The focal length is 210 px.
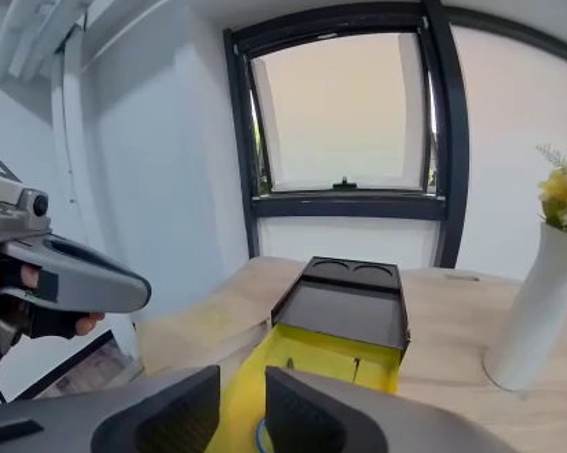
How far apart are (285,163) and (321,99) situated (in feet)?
1.208

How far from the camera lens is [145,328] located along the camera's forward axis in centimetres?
29.5

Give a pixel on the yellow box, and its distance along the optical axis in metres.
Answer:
(328, 362), 0.281 metres

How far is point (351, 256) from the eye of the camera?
1.008 metres

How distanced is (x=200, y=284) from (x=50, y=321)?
853 mm

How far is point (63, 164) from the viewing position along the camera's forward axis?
70.9 cm

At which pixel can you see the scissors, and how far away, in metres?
[263, 438], 0.163 metres

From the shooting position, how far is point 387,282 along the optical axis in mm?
388

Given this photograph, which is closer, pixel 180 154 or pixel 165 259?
pixel 180 154

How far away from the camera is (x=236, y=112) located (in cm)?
92.8

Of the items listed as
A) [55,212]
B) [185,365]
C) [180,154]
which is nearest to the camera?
[185,365]

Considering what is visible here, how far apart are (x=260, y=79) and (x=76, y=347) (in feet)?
6.665

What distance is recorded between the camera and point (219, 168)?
2.693 feet

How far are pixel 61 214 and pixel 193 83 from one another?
1.154m

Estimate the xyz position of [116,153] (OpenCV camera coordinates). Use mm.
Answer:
(-847, -428, 874)

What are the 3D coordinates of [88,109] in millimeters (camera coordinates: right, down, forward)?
(-1066, -754, 839)

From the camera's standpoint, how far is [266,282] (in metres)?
0.565

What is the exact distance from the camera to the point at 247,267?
2.215 feet

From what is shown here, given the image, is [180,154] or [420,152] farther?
[420,152]
